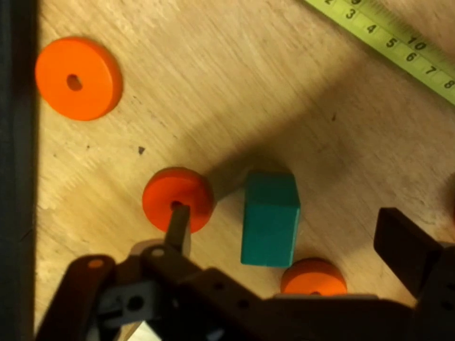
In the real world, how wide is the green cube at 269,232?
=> About 0.9in.
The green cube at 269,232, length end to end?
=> About 1.8in.
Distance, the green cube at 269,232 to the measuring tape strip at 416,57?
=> About 3.6in.
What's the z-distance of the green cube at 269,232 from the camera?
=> About 5.9in.
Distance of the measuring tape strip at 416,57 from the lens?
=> About 5.3in.
